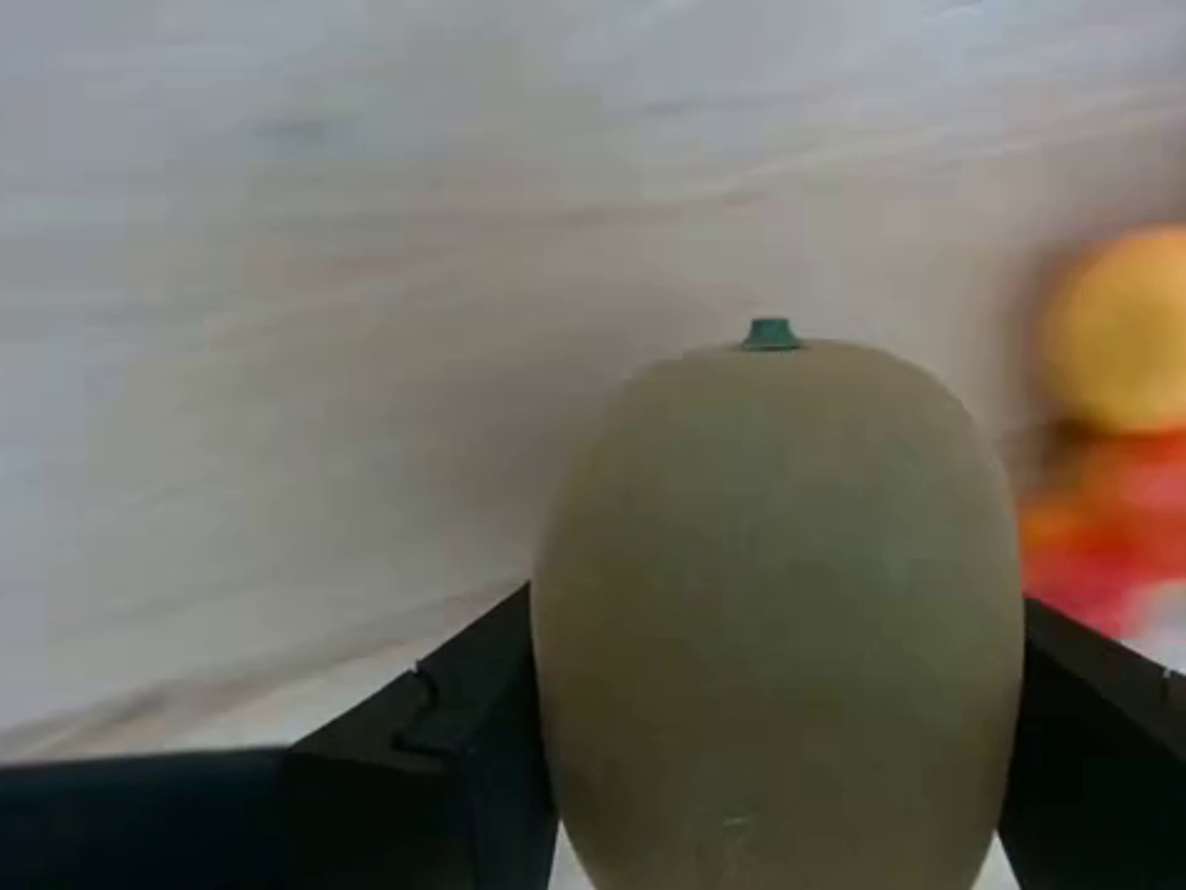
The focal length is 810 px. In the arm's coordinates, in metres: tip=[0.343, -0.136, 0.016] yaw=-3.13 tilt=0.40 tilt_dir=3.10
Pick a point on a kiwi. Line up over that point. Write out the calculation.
Kiwi: pixel (776, 622)
Where the gripper would land: (763, 597)
Offset right in the image ≈ -0.017 m
Offset up in the image ≈ 0.020 m (measured in the arm's xy plane; from this camera angle, the point appears below the landing spot)
Image right, in the arm's axes = (cos(yaw), sin(yaw)) = (cos(-3.13), sin(-3.13)) = (-1.000, -0.012)
Image up, in the arm's axes = (-sin(yaw), cos(yaw)) = (0.012, -1.000)
Move = offset right × image right + offset up × image up = -0.017 × (-1.000, -0.012) + 0.020 × (0.012, -1.000) = (0.017, -0.020) m
Goal = tip + move = (0.343, -0.136) + (0.017, -0.020) = (0.360, -0.156) m
Length of the move = √(0.017² + (-0.020)²) = 0.026 m
Lined up to begin with (within 0.02 m)? 0.026 ≥ 0.02, so no
